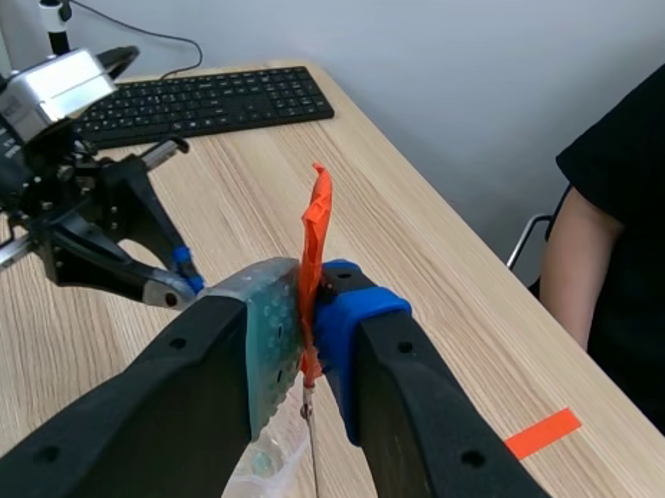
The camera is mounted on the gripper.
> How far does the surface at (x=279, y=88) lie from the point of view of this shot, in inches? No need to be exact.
Approx. 32 inches
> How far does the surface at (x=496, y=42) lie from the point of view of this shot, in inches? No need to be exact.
Approx. 32 inches
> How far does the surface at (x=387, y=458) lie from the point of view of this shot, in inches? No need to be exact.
Approx. 3 inches
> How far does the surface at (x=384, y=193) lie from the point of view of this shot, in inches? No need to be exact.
Approx. 27 inches
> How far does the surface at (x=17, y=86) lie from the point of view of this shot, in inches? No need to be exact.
Approx. 10 inches
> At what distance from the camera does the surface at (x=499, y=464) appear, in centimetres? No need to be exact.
Approx. 6 centimetres
